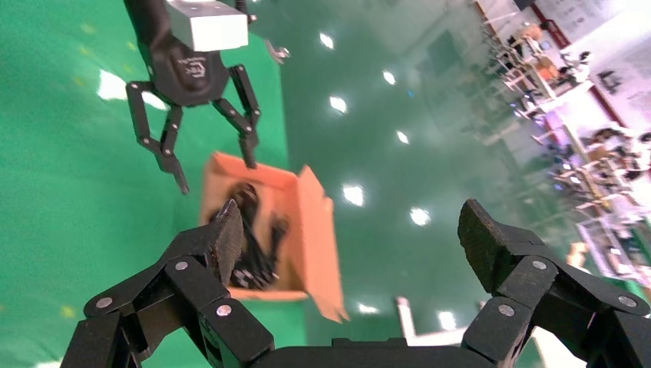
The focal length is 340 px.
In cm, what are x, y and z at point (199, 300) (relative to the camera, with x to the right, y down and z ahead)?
(-3.2, 2.9, 8.5)

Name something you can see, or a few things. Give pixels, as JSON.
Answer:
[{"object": "shallow brown cardboard box", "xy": [314, 231]}, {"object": "coiled black power cord", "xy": [247, 231]}]

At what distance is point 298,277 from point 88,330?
55.5cm

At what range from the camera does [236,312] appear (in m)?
0.08

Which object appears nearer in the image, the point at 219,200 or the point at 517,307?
the point at 517,307

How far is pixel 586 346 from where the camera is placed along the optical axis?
0.300ft

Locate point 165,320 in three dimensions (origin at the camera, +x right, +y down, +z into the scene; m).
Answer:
(-0.046, 0.038, 0.094)

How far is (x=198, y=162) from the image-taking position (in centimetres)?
61.8

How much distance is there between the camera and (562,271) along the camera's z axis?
98mm

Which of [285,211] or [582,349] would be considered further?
[285,211]

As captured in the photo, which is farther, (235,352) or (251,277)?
(251,277)

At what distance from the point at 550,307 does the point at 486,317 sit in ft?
0.11

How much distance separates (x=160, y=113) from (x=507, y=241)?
0.62 metres

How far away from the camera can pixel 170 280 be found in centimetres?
9.5

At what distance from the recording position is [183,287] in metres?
0.09

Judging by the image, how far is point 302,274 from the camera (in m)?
0.61

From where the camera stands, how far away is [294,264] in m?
0.63
